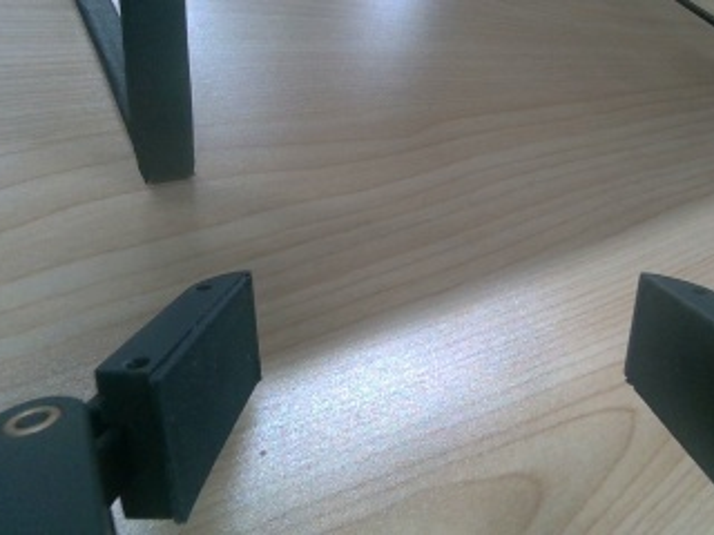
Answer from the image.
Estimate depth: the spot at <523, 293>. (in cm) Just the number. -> 14.9
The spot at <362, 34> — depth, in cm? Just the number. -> 22.8
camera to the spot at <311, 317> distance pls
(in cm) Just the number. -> 12.8
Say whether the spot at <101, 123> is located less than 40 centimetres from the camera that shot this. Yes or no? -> yes
